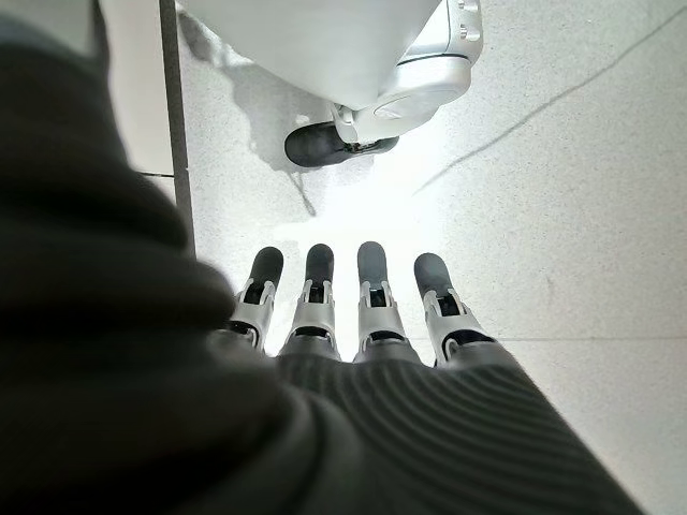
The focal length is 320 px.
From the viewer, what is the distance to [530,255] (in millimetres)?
512

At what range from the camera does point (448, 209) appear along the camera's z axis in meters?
0.507

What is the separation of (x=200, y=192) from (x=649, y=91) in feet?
2.294

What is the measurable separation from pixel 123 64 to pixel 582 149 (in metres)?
0.623

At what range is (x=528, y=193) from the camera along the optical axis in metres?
0.496

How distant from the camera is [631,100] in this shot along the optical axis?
46.3 centimetres

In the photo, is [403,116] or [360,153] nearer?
[403,116]

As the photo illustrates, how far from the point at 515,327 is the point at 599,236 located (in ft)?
0.627

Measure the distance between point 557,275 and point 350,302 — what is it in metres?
0.336

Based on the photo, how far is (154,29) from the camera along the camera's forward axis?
386mm

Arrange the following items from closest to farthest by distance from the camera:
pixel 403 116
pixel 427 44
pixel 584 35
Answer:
pixel 427 44 < pixel 403 116 < pixel 584 35

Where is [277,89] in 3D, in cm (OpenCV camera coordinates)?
(-6.0, -26.0, 48.7)

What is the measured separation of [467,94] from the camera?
18.74 inches

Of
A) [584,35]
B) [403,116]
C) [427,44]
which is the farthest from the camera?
[584,35]

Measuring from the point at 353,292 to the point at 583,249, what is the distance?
37.0cm

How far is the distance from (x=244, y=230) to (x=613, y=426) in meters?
0.732

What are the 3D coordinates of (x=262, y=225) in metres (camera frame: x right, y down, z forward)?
(-0.089, -0.056, 0.519)

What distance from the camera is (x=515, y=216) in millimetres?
503

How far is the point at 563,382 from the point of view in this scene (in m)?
0.545

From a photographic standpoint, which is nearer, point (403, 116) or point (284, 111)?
point (403, 116)

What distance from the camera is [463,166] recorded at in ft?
1.622

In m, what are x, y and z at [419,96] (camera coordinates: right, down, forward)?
(0.069, -0.110, 0.215)

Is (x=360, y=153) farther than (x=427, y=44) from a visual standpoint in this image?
Yes
